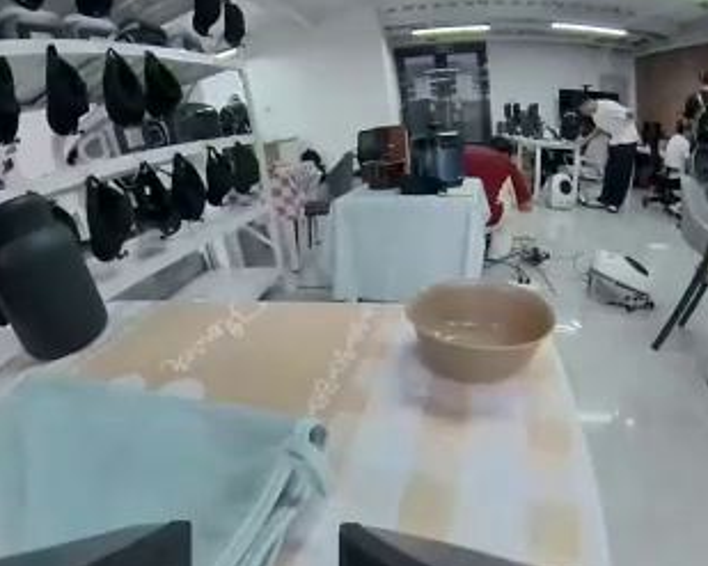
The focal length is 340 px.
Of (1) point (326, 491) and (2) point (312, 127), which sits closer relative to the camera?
(1) point (326, 491)

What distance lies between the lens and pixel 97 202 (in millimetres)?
857

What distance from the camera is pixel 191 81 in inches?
66.11

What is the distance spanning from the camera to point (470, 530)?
15.6cm

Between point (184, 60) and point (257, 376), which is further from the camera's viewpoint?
point (184, 60)

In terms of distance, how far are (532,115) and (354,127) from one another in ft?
7.374

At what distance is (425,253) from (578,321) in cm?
93.2

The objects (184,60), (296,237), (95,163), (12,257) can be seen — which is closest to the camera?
(12,257)

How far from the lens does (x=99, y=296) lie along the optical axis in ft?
1.330

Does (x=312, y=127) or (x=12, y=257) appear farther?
(x=312, y=127)

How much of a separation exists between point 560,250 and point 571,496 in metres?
2.865

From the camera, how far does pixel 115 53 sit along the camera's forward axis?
0.917 metres

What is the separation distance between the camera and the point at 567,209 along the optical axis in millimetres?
3734

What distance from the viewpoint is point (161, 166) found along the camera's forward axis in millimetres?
1218

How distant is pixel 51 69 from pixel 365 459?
1.195 metres

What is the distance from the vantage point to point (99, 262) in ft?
3.186

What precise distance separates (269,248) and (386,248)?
121.0cm

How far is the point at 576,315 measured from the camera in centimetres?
178.3

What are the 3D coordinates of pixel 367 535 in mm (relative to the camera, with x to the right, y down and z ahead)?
(8, 74, 87)

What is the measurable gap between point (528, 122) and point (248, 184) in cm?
396.8

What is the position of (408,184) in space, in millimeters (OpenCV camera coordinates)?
(247, -434, 1579)

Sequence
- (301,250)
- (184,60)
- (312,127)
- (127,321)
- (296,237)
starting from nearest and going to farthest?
(127,321), (184,60), (296,237), (301,250), (312,127)

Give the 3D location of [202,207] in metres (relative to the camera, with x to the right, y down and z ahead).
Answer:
(-0.603, -0.332, 1.340)
